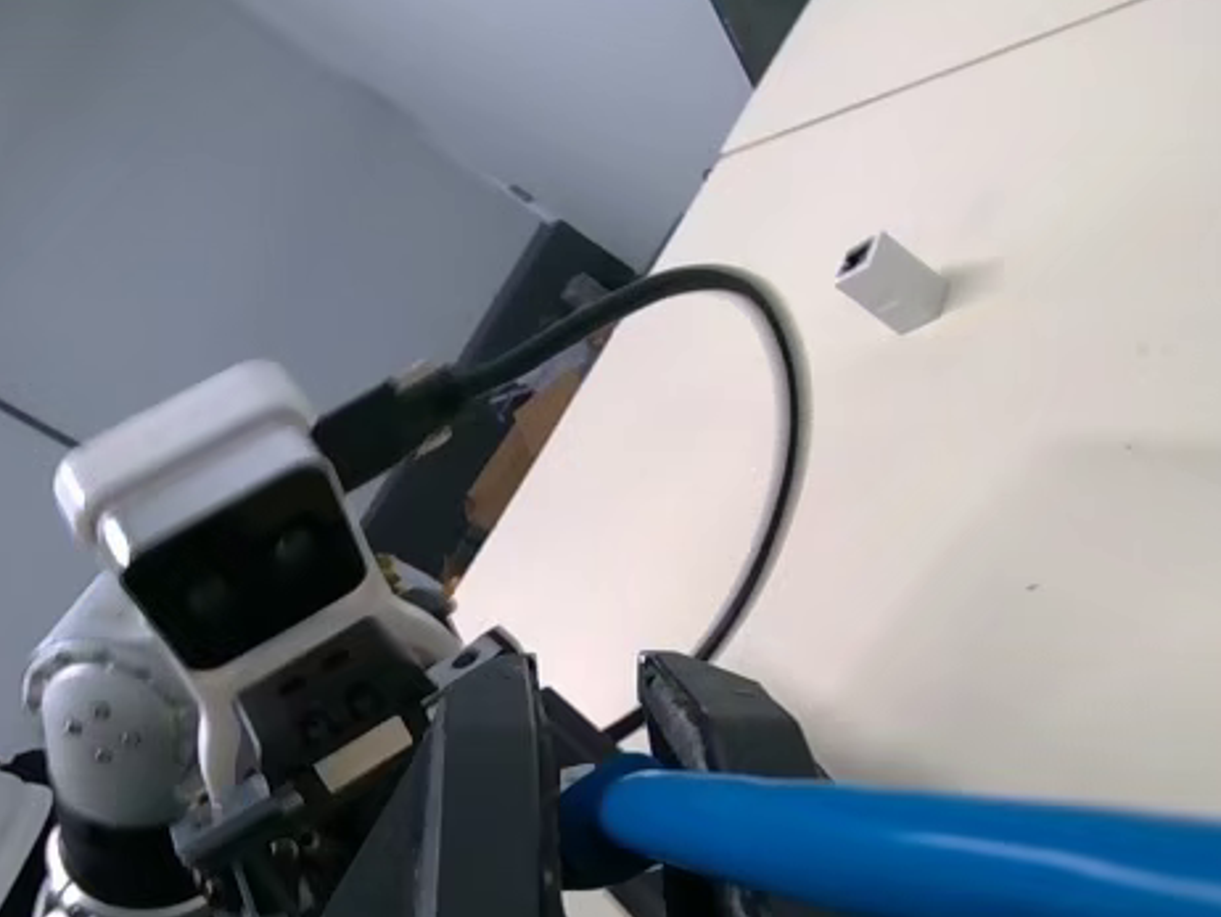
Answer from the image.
How big is the tiny white coupler block seen at <881, 276> along its longest side (cm)?
4.0
